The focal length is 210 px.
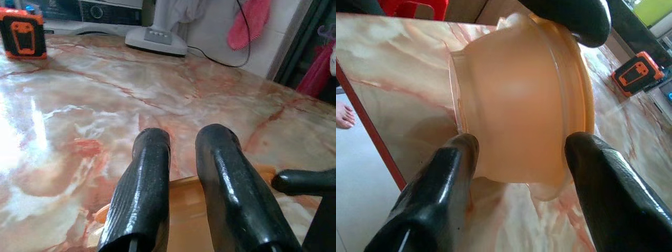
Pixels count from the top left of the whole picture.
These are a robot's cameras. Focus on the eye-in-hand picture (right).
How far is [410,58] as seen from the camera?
18.9cm

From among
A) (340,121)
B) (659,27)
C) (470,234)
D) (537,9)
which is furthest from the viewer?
(659,27)

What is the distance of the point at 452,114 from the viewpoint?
0.184m

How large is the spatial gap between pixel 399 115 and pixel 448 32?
136mm

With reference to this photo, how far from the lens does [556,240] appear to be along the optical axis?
0.591 ft

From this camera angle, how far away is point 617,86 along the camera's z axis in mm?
537

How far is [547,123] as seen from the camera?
0.110 m

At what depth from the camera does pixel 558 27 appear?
0.109 m

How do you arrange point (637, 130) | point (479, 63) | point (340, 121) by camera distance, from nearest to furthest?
point (479, 63) < point (637, 130) < point (340, 121)

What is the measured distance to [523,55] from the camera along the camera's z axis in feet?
0.363

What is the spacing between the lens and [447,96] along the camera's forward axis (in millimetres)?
191

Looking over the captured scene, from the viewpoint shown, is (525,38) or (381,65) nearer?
(525,38)

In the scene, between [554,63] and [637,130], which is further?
[637,130]

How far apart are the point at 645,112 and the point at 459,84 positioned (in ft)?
1.964

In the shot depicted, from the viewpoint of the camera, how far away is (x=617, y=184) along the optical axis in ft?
0.199

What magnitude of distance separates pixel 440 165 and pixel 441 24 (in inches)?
8.98

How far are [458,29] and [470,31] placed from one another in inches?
0.80

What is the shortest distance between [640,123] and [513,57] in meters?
0.491

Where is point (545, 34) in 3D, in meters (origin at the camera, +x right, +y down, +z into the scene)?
(0.022, -0.048, 0.110)

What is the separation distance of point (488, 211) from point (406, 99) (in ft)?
0.357

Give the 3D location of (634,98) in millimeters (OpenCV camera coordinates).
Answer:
(356, -72, 568)

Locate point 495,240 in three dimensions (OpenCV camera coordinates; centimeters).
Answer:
(-0.6, 8.3, 15.0)

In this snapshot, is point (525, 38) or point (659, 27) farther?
point (659, 27)
